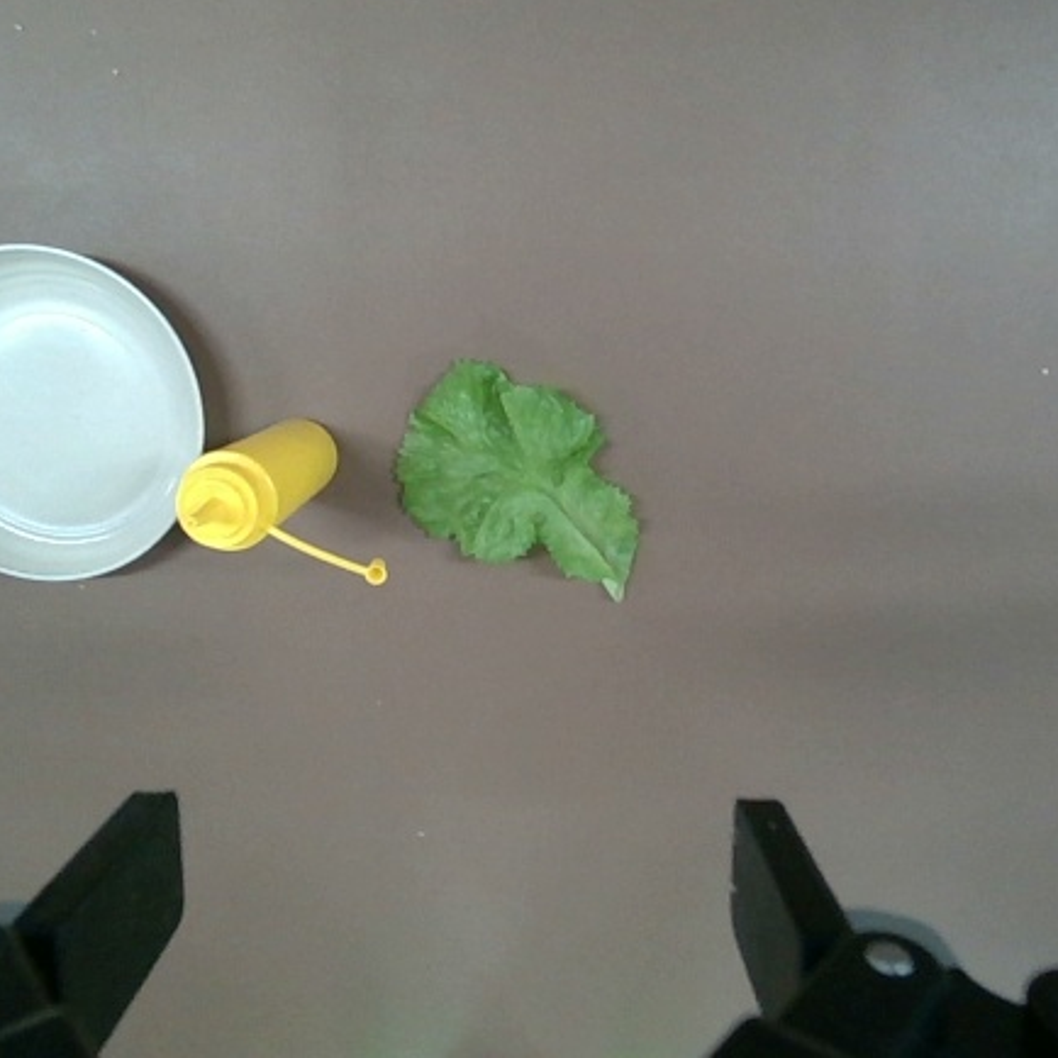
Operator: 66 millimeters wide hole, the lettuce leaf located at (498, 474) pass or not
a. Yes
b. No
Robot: b
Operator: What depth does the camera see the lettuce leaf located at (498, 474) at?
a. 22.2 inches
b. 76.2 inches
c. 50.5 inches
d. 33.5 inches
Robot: a
